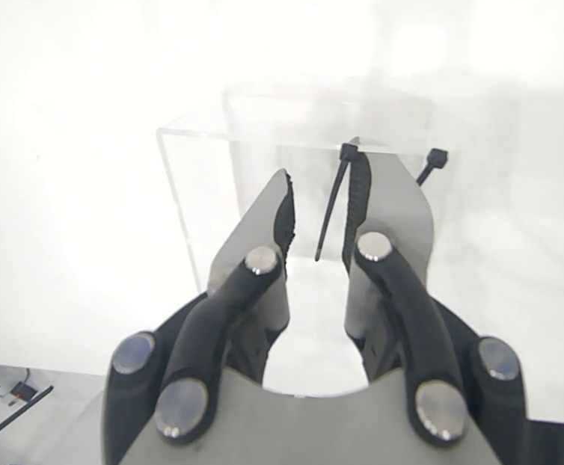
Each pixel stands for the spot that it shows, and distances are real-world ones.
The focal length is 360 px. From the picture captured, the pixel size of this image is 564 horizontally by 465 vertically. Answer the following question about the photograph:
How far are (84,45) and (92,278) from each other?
0.16 metres

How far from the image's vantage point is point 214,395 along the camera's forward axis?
71 millimetres

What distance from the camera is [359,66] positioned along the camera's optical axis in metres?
0.11

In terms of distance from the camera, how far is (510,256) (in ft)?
0.48

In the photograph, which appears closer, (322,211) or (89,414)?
(322,211)

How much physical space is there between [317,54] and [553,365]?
21.1 cm

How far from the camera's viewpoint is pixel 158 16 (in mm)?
123

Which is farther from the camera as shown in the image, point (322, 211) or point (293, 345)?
point (293, 345)

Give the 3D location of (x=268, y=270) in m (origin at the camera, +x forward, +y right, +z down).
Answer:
(0.075, -0.002, 0.007)

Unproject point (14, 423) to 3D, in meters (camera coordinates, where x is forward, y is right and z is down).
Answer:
(3.184, -2.057, 1.449)

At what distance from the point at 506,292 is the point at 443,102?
0.348ft

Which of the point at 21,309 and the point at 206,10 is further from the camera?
the point at 21,309

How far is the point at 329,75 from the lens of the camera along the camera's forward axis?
11.9cm

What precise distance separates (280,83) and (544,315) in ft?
0.57

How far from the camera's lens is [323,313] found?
0.687 feet

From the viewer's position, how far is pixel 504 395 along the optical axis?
0.06m

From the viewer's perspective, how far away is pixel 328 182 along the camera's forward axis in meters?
0.15
